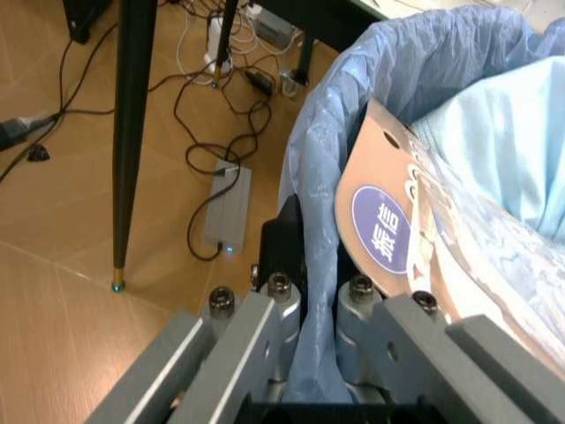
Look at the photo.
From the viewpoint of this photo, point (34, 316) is 707mm away.
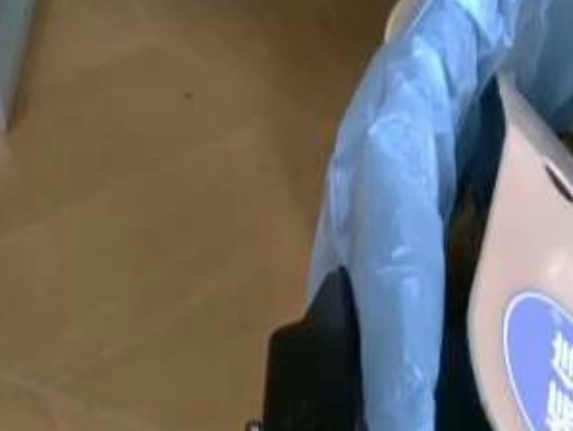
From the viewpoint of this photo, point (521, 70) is 143mm away.
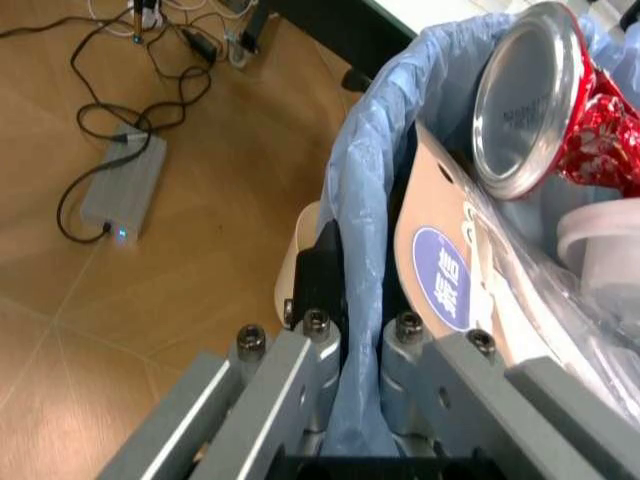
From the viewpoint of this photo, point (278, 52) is 1462mm away.
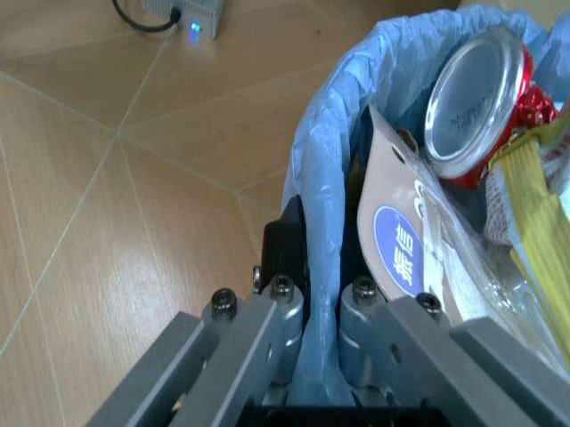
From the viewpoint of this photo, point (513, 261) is 123mm away.
